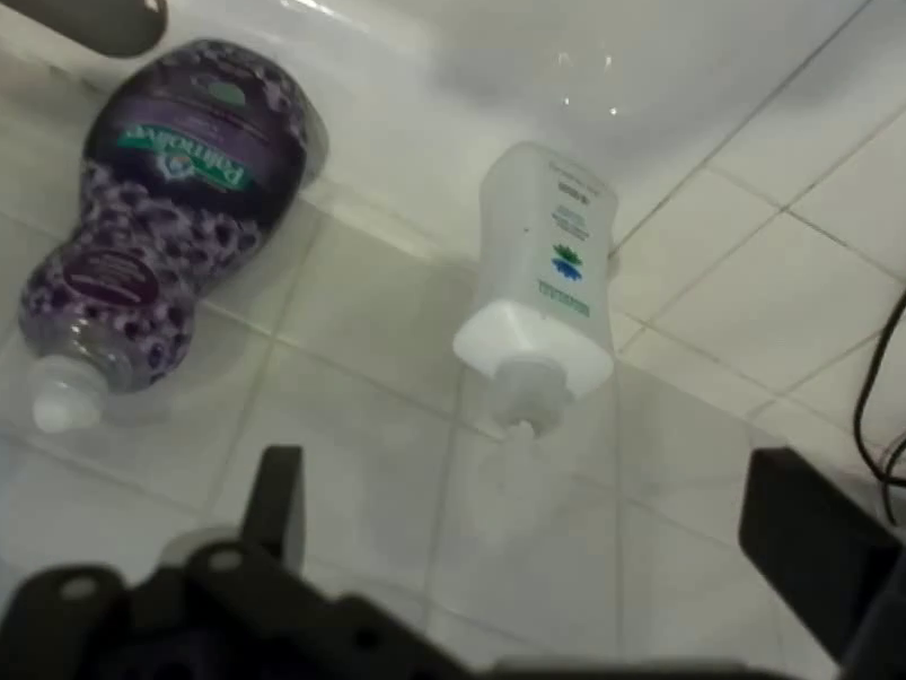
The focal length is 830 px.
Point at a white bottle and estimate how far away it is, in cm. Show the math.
Position in the image: (533, 339)
Endpoints: (480, 279), (606, 302)
Size in pixels = sqrt((606 - 480)**2 + (302 - 279)**2) = 128 px
Real size ~ 6.2 cm
Depth = focal length * real size / size in pixels = 830 * 6.2 / 128 = 40.2 cm
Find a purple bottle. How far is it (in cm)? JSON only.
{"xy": [196, 149], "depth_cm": 36.9}
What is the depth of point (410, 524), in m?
0.412
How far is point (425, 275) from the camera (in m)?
0.513
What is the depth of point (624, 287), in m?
0.512
